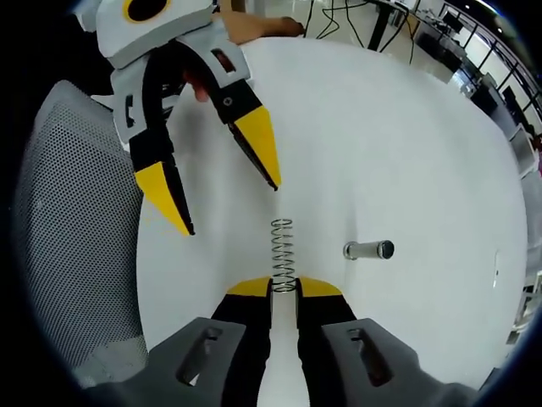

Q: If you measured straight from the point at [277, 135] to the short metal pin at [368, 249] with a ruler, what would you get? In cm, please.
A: About 13.9 cm.
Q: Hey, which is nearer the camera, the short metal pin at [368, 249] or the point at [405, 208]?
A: Going with the short metal pin at [368, 249].
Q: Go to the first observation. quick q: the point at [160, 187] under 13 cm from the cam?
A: Yes
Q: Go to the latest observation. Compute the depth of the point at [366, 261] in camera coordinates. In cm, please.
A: The point at [366, 261] sits about 14.2 cm away.
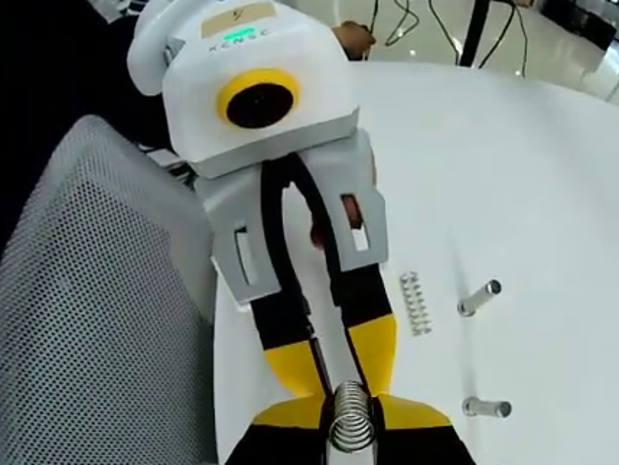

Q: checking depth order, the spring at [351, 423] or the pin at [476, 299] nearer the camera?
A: Going with the spring.
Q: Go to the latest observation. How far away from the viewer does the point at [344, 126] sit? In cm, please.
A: About 12.0 cm.
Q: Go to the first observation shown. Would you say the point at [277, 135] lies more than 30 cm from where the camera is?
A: No
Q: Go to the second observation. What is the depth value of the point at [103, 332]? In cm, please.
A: About 17.4 cm.
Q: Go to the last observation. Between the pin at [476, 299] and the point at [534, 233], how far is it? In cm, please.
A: Best guess: 13.2 cm.
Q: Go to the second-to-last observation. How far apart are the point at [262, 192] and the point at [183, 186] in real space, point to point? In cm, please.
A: Roughly 8.3 cm.
